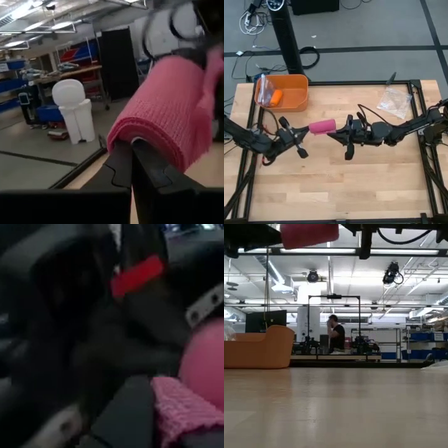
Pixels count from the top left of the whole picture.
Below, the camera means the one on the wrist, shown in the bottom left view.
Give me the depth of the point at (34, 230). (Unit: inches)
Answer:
Its depth is about 11.5 inches.
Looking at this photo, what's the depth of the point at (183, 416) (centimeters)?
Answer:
Estimated at 8.3 centimeters.
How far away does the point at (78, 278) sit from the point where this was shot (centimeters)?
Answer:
The camera is 24.5 centimeters from the point at (78, 278).
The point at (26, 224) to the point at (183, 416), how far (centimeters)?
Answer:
roughly 24.1 centimeters
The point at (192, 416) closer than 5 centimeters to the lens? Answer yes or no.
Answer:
No.
